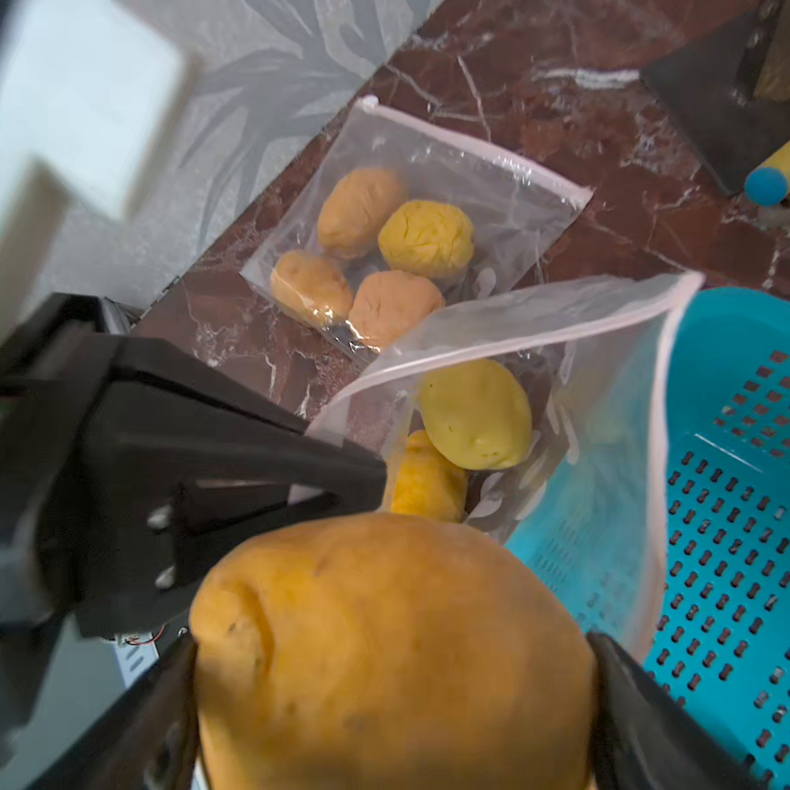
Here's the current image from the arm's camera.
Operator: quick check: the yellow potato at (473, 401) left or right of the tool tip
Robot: right
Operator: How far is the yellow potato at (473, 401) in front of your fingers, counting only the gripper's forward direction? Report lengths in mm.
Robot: about 173 mm
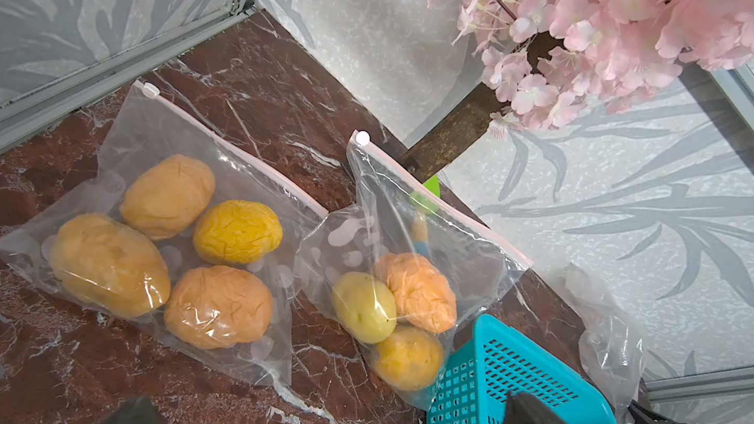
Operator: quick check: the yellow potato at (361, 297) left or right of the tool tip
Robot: right
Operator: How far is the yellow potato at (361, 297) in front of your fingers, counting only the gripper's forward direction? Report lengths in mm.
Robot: about 216 mm
